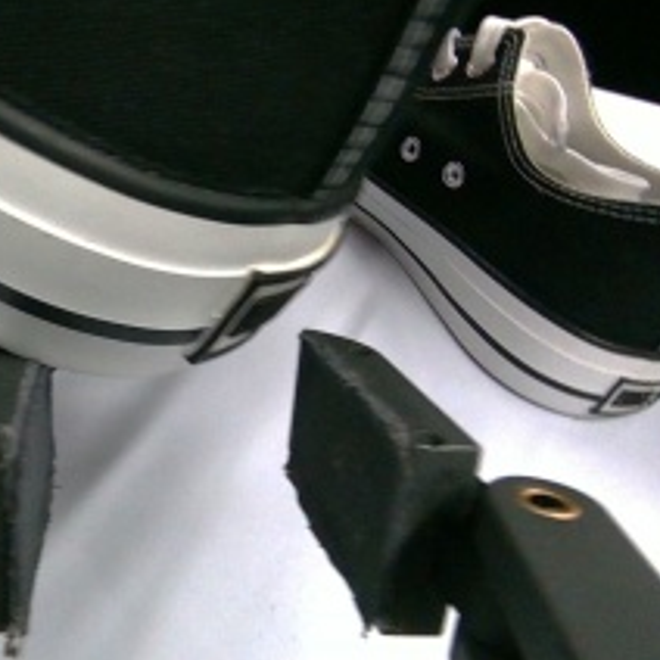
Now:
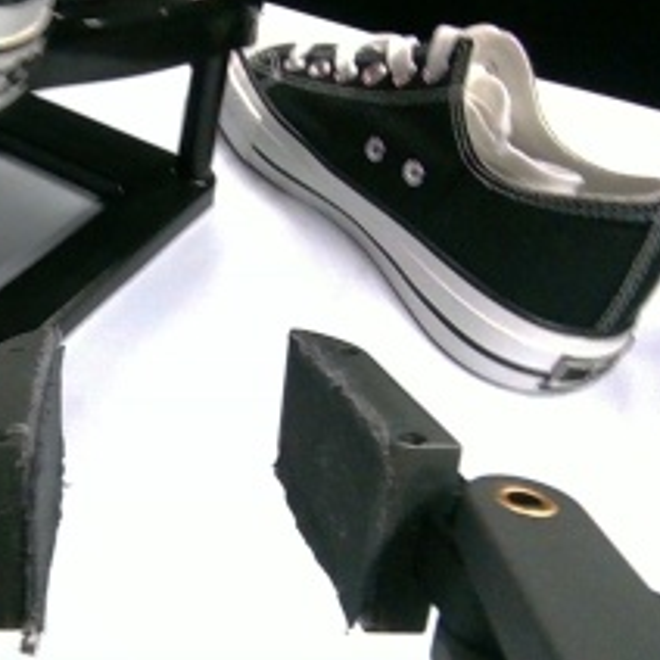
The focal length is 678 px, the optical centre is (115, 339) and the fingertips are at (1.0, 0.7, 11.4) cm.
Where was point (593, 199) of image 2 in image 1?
out of view
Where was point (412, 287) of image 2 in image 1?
[451, 301]
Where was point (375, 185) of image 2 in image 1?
[411, 189]
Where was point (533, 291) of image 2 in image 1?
[590, 307]
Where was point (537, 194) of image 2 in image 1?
[597, 200]
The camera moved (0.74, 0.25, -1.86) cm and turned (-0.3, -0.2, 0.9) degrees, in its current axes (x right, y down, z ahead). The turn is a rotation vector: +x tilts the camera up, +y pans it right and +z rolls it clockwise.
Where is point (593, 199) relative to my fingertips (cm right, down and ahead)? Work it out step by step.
In image 1: out of view, so can't triangulate
Estimated depth ≈ 21.0 cm
Right of the camera ≈ 15.0 cm
Down from the camera ≈ -4.4 cm
Offset = (right, down, depth) - fingertips = (15.0, -4.4, 21.0) - (1.0, 0.7, 11.4) = (14.0, -5.1, 9.6) cm
Between the fingers? no
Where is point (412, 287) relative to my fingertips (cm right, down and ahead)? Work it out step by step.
In image 1: (451, 301)
Lens distortion: small
Without the rotation = (451, 301) rotated by (0.3, 0.2, -0.9) degrees = (453, 292)
Parallax in x = 453 - 412 = 41 px
Pixels from centre = 453 - 115 = 338 px
Depth = (focal length · move right - pixels from centre · move ahead) / parallax = (678 · 0.74 - 338 · (-1.86)) / 41 = (501.72 - (-628.68)) / 41 = 1130.4 / 41 = 27.6 cm
Right of the camera = (x - centre x) · depth / focal length = (412 - 115) · 27.6 / 678 = 12.1 cm
Down from the camera = (y - centre y) · depth / focal length = (287 - 339) · 27.6 / 678 = -2.1 cm
Offset = (right, down, depth) - fingertips = (12.1, -2.1, 27.6) - (1.0, 0.7, 11.4) = (11.1, -2.8, 16.2) cm
Between the fingers? no
